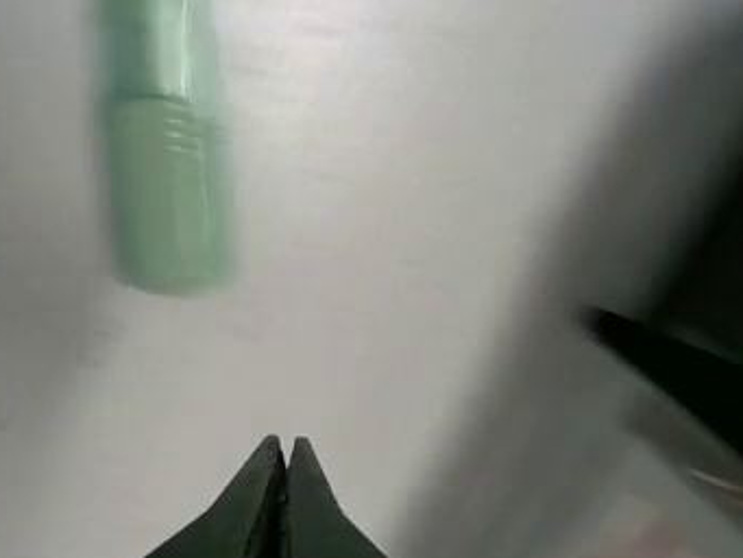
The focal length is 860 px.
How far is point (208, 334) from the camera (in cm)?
22.7
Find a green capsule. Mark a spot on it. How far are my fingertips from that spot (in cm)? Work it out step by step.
Where the fingertips would meet: at (284, 454), depth ≈ 14.9 cm
Green capsule: at (157, 64), depth ≈ 19.2 cm
Ahead = object depth − fingertip depth = 19.2 − 14.9 = 4.3 cm
Right of the fingertips ≈ -3.1 cm
Down from the fingertips ≈ -8.3 cm
Distance = √(ahead² + right² + down²) = √(4.3² + (-3.1)² + (-8.3)²) = 9.8 cm
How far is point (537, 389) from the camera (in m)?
0.262
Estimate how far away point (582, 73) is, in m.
0.218
